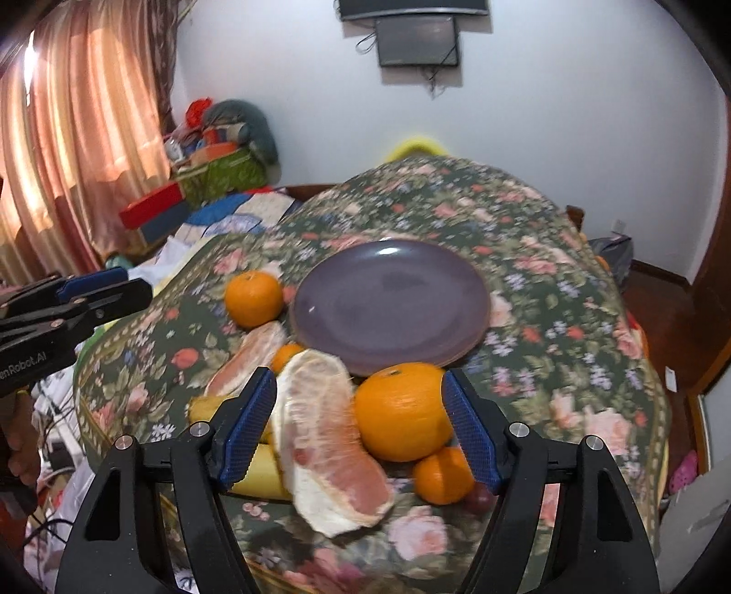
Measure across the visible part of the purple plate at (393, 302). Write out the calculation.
True span ≈ 19.3 cm
Opposite edges: (288, 319), (489, 292)
Span in pixels = √((489 − 288)² + (319 − 292)²) = 203 px
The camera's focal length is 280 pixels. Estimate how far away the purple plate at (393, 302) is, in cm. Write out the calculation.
Distance = focal length × true span ÷ span in pixels = 280 × 19.3 ÷ 203 = 26.6 cm
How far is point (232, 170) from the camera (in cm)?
140.0
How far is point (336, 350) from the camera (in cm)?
23.6
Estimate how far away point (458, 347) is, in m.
0.215
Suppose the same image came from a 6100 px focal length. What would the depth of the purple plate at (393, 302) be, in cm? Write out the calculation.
Distance = focal length × true span ÷ span in pixels = 6100 × 19.3 ÷ 203 = 580.0 cm
